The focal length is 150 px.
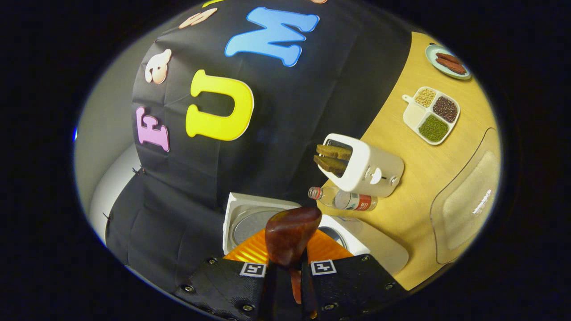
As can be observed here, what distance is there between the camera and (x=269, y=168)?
64.1cm

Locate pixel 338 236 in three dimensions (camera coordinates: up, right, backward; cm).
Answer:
(-17.9, 11.3, -26.3)

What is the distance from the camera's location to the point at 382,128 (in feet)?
1.346

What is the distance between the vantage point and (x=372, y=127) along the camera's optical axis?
466 millimetres

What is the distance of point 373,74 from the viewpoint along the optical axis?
367 mm

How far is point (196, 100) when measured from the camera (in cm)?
45.6

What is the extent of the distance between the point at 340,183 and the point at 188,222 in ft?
3.094

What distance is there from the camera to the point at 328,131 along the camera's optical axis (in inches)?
21.10

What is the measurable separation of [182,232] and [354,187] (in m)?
0.980

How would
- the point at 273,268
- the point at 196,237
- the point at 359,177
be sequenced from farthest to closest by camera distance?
the point at 196,237
the point at 359,177
the point at 273,268

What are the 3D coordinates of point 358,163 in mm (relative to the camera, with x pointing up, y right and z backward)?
(1, 151, -273)

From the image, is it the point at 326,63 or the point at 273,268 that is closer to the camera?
the point at 273,268

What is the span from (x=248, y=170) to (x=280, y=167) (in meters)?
0.150

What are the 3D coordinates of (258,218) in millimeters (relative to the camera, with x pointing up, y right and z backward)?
(-149, -68, -317)

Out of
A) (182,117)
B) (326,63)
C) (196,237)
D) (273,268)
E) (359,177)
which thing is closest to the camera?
(273,268)

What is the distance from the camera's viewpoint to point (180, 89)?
41.3 centimetres

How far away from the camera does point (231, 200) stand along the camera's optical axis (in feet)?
0.954

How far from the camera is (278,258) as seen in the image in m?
0.071

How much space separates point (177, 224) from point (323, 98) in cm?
111.4

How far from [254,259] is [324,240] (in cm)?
5.6

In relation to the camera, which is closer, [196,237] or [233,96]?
[233,96]

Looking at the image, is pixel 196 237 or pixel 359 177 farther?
pixel 196 237
